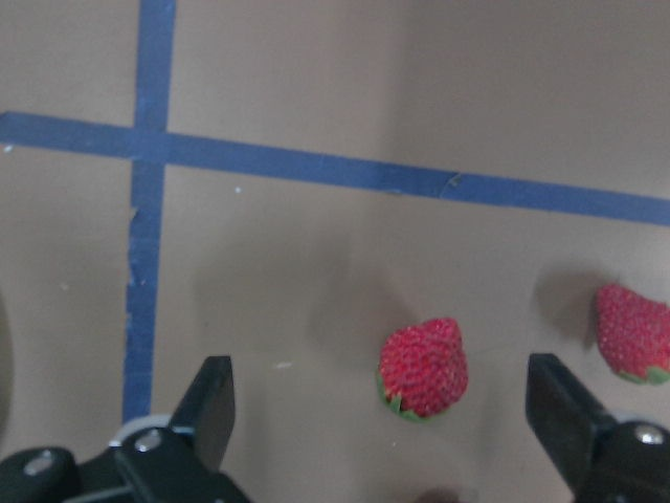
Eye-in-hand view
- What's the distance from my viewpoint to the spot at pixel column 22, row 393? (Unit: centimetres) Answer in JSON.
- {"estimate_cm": 16.8}
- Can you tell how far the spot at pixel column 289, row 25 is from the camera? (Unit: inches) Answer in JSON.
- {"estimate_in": 5.7}
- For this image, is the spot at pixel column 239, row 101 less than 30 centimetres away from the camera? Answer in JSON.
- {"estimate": true}
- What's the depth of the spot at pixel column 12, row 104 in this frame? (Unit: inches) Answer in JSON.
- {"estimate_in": 5.6}
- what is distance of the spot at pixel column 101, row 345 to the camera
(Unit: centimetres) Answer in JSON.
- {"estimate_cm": 16.7}
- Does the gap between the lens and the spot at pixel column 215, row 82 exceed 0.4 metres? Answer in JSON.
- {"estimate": false}
